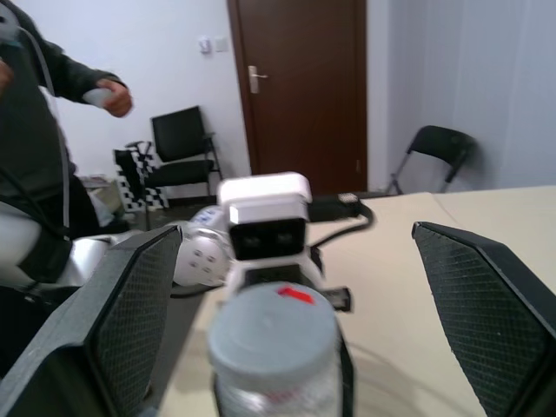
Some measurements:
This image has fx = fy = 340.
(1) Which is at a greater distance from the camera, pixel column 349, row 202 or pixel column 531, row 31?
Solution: pixel column 531, row 31
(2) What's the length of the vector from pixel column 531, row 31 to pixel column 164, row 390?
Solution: around 116.3 cm
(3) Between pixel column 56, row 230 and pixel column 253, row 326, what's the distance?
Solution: around 28.2 cm
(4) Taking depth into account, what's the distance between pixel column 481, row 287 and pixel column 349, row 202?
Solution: around 12.9 cm
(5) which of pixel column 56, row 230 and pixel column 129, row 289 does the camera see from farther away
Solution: pixel column 56, row 230
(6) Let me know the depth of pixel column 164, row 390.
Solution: around 32.0 cm
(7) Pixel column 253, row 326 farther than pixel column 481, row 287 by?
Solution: around 5.6 cm
